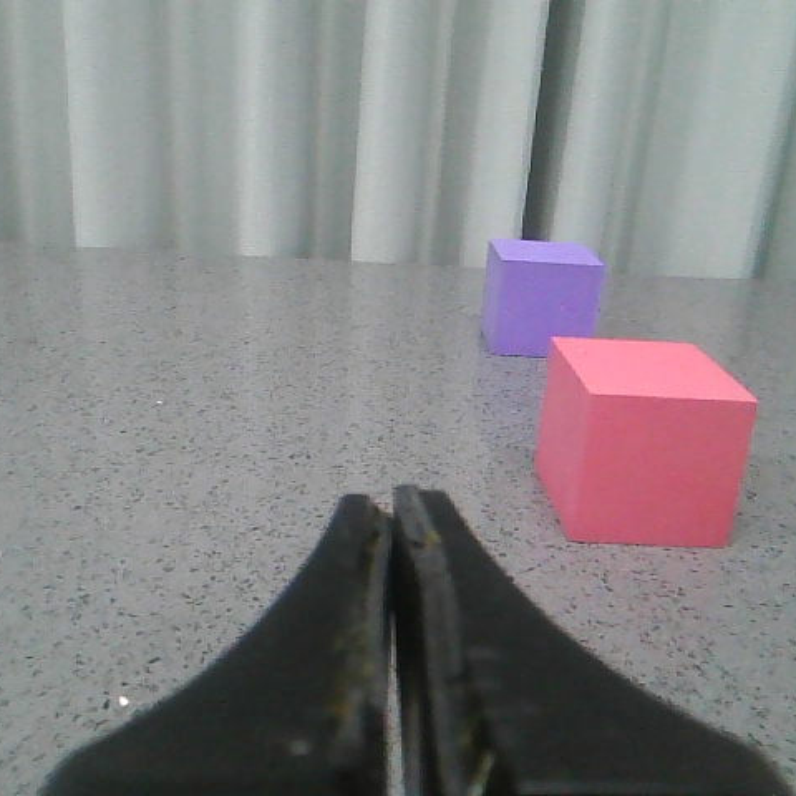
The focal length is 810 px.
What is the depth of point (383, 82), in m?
0.66
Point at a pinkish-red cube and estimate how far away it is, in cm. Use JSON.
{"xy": [644, 423], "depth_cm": 28.8}
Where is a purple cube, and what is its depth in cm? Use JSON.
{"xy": [541, 286], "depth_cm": 48.1}
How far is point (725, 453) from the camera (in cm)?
29.3
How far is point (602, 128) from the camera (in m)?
0.68
